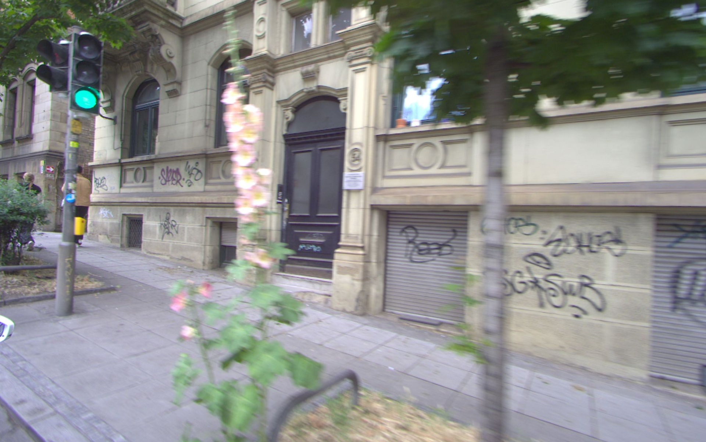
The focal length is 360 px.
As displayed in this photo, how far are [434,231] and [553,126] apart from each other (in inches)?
122

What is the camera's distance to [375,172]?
5339 mm

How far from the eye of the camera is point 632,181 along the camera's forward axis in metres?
3.84

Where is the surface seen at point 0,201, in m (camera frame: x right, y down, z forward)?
(-4.55, -0.37, 4.65)

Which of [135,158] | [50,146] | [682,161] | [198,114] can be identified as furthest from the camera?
[50,146]

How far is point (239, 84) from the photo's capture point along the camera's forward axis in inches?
66.0

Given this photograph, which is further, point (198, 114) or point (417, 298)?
point (198, 114)

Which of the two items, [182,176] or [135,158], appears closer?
[182,176]

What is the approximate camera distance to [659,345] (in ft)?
12.7

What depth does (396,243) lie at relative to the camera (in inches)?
215

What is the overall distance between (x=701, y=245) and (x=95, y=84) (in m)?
6.67

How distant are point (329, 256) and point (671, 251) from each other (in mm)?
4390

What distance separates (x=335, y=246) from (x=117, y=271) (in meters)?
4.04

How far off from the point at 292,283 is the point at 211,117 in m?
3.92

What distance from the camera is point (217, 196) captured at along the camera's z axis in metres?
7.05

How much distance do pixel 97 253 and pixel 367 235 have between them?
21.3ft

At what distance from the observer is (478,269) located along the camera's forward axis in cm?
458

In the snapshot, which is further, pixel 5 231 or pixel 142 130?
pixel 142 130

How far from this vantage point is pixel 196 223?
7.49 meters

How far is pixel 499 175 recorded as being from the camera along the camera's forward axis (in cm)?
173

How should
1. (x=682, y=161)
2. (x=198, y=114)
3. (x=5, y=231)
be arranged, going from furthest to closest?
1. (x=198, y=114)
2. (x=5, y=231)
3. (x=682, y=161)

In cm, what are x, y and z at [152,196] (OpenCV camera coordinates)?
(-457, -73, 818)

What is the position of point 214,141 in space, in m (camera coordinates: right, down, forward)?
(-2.95, -1.81, 7.63)
